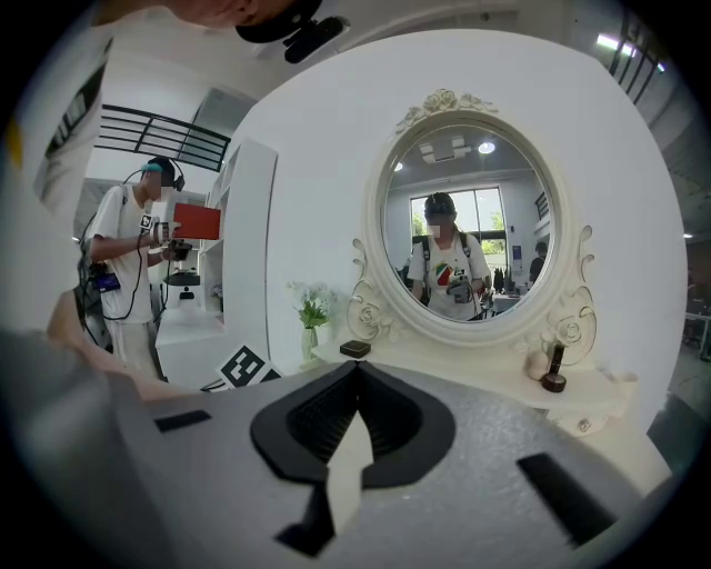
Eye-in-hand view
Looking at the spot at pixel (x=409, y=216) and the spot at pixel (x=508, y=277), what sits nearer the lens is the spot at pixel (x=508, y=277).
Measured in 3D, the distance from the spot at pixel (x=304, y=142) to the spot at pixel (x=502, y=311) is 110.9 cm.
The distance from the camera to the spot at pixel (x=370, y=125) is 49.7 cm.
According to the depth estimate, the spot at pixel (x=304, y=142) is 73.6 cm from the camera.
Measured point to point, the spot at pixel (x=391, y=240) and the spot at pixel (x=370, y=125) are 47.1 cm apart.
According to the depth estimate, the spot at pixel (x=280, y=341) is 84.1 cm from the camera.
